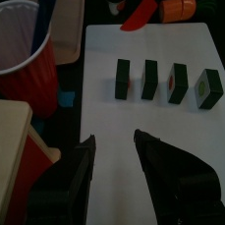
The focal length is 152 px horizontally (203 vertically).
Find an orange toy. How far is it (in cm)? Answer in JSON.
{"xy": [178, 5], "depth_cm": 32.8}
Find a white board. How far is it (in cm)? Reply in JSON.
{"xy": [182, 127], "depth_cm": 24.9}
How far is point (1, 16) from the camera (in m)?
0.206
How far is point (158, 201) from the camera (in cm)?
10.5
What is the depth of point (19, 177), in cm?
13.8
